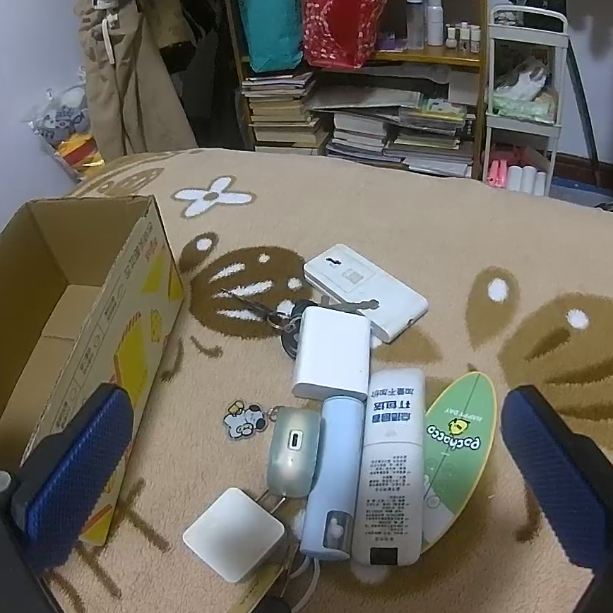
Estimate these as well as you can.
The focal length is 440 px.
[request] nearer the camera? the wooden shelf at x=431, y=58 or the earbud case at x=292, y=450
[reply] the earbud case
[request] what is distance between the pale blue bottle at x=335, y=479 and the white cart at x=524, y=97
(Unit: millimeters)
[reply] 1014 millimeters
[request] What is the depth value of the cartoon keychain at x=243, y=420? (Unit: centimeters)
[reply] 29.0 centimeters
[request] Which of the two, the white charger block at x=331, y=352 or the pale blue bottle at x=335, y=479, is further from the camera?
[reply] the white charger block
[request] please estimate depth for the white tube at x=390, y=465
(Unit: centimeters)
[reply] 24.2 centimeters
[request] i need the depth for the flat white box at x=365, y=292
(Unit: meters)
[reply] 0.357 meters
